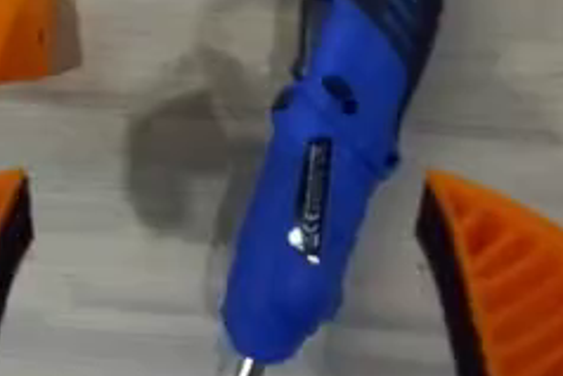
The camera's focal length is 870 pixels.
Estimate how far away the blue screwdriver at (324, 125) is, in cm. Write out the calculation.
Real size ~ 5.2 cm
Endpoints: (270, 109), (395, 147)
Apparent size = sqrt((395 - 270)**2 + (147 - 109)**2) = 131 px
Distance from the camera = focal length * real size / apparent size = 870 * 5.2 / 131 = 34.5 cm
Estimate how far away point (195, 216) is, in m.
0.388
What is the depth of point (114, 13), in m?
0.379
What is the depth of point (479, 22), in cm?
37.2
